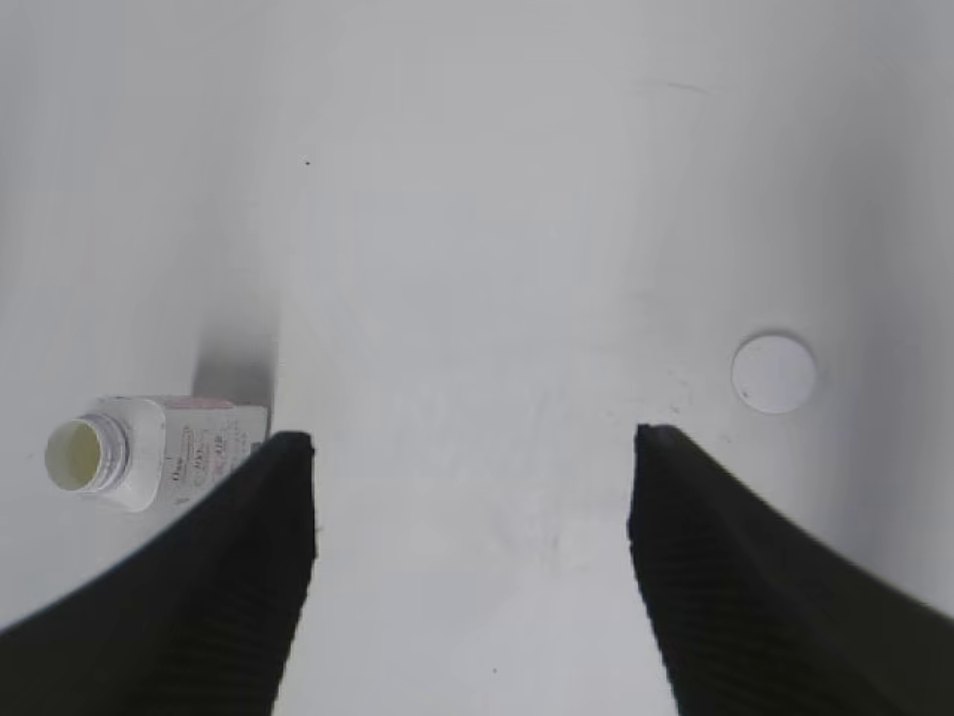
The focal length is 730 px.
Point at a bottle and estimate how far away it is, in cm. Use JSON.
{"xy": [137, 454], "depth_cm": 37.6}
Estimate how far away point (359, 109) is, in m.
0.471
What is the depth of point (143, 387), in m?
0.507
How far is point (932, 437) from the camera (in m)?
0.352
